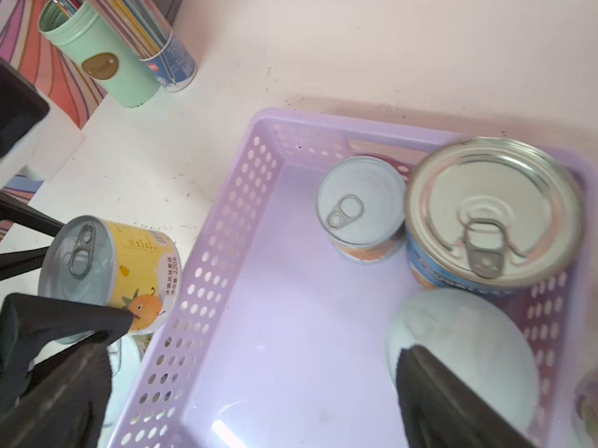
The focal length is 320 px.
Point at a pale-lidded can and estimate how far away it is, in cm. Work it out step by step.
Pixel: (110, 263)
Opposite edges: (52, 243), (176, 296)
Apparent size = sqrt((176 - 52)**2 + (296 - 243)**2) = 135 px
Physical size ~ 9.4 cm
Depth = focal length * physical size / apparent size = 320 * 9.4 / 135 = 22.3 cm
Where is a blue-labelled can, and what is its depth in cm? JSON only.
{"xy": [494, 204], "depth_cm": 18.9}
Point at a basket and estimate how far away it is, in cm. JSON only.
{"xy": [263, 386], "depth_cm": 29.6}
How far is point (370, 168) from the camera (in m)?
0.276
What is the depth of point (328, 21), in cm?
46.0
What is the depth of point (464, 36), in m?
0.368
